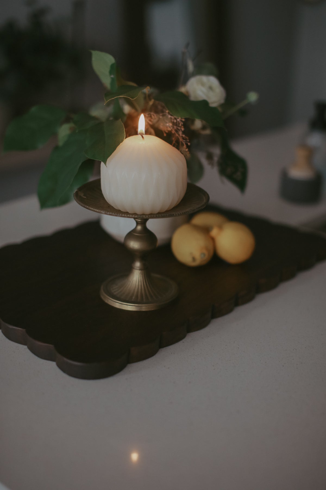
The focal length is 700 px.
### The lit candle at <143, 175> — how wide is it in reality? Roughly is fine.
9 centimetres

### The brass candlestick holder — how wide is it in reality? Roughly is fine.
14 centimetres

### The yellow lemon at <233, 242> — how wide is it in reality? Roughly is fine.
6 centimetres

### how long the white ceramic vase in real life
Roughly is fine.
11 centimetres

